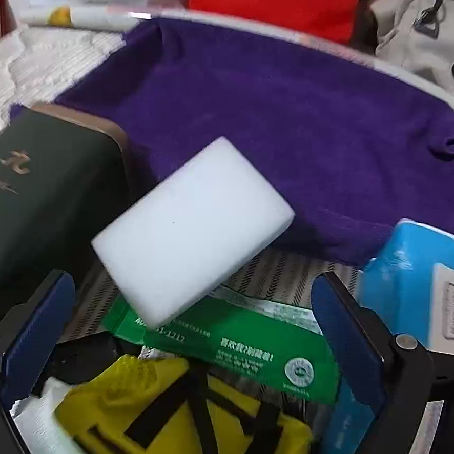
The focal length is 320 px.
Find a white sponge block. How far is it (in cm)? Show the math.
Location: (191, 232)
Endpoints: (120, 289), (261, 176)
Apparent span = √((261 - 120)² + (289 - 176)²) = 181 px
Actual span ≈ 7.9 cm
Depth = focal length · actual span / apparent span = 320 · 7.9 / 181 = 14.0 cm
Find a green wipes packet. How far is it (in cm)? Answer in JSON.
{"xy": [256, 339], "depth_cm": 14.8}
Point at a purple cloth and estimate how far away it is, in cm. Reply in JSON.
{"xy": [362, 151], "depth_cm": 23.3}
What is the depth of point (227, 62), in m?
0.305
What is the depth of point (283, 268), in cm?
17.9
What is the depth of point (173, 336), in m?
0.145
